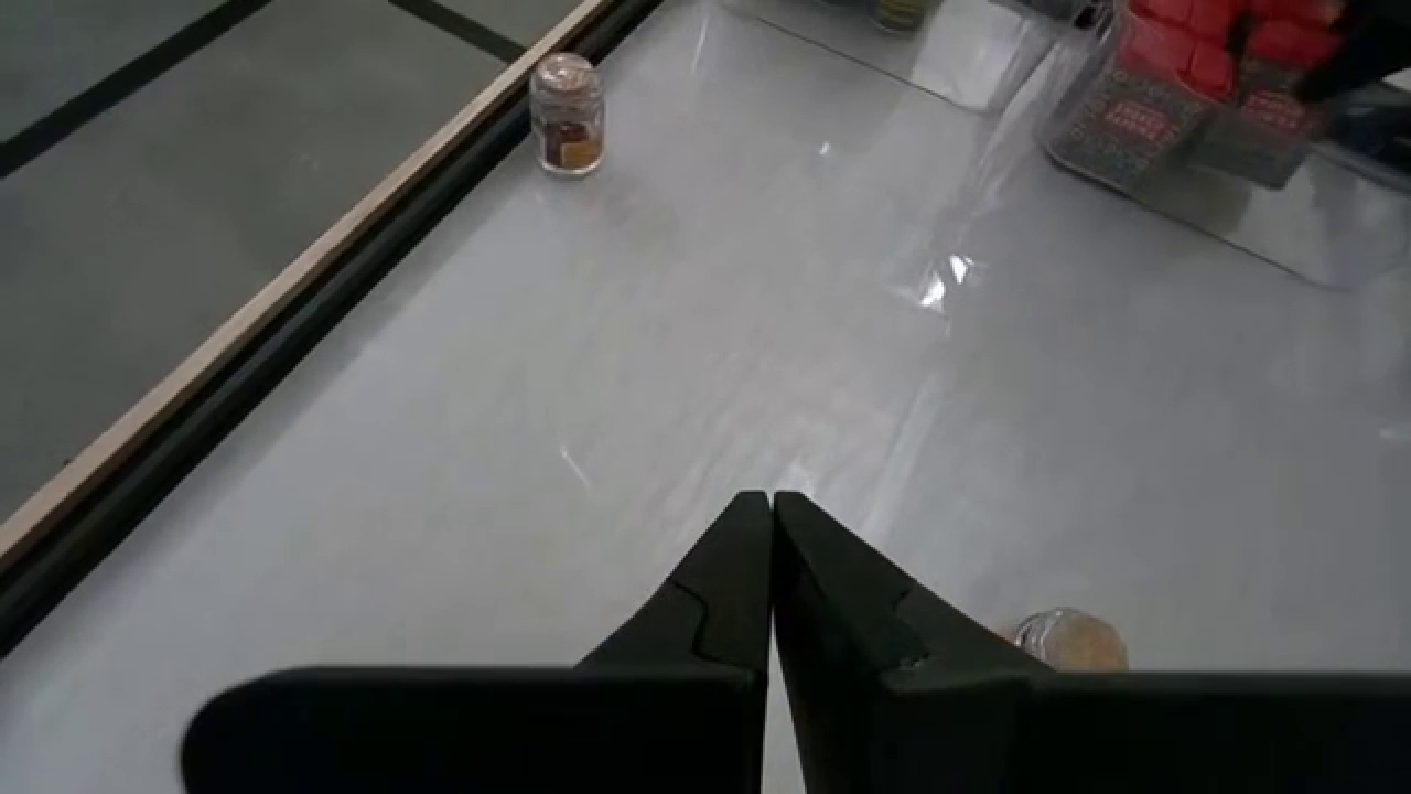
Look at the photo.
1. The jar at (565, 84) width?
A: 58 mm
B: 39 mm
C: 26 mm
B
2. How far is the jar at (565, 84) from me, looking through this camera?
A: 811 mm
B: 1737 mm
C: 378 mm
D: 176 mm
C
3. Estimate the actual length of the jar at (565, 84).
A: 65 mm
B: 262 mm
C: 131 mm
A
